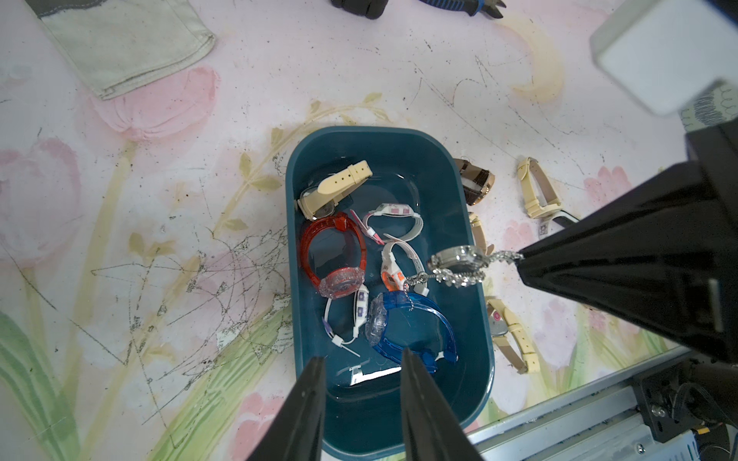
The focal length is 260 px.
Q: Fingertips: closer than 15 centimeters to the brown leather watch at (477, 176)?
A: No.
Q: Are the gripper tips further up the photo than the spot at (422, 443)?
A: Yes.
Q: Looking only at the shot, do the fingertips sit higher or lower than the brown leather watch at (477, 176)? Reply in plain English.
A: The fingertips are lower in the shot.
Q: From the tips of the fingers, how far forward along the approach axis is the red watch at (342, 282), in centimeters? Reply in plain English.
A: Around 11.3 centimeters forward.
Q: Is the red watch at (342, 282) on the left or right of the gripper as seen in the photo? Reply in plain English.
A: Left, no doubt.
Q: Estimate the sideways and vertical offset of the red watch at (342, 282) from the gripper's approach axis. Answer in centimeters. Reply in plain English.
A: Shift 1.8 centimeters left and 5.2 centimeters down.
